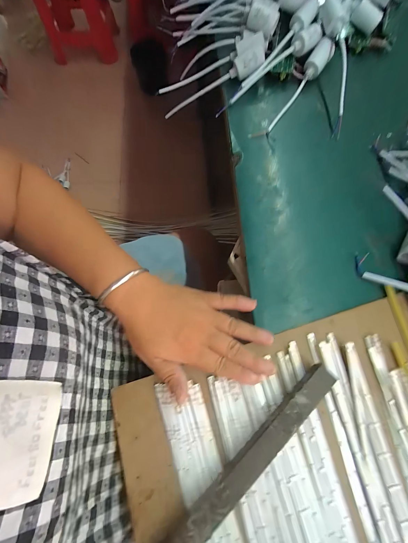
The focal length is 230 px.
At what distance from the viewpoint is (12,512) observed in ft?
0.387

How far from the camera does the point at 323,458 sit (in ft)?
0.707

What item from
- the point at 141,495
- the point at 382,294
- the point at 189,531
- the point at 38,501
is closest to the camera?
the point at 38,501

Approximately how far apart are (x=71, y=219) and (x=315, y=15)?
0.473 metres

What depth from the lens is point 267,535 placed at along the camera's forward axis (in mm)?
197

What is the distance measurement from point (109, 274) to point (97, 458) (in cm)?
16.8

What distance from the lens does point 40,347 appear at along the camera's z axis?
149 millimetres

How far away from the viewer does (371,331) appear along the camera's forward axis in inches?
9.82

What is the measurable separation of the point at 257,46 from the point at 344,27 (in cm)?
13.1

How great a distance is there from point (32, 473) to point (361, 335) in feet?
0.966

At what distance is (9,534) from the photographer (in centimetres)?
11.4

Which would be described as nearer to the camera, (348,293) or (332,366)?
(332,366)

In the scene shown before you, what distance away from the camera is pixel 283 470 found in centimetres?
21.1

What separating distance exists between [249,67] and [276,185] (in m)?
0.194

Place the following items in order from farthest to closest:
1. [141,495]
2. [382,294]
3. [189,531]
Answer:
[382,294] → [141,495] → [189,531]

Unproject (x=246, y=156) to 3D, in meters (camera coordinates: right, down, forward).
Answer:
(0.060, -0.164, 0.328)

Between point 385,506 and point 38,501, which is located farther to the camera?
point 385,506

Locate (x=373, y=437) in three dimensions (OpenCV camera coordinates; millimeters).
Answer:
(162, 160, 220)

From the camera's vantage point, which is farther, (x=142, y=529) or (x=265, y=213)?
(x=265, y=213)

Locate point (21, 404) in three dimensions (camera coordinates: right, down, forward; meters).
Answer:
(-0.104, 0.075, 0.130)

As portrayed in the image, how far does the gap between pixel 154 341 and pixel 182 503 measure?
14.2cm

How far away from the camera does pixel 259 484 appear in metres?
0.208

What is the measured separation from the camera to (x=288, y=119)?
0.347 m
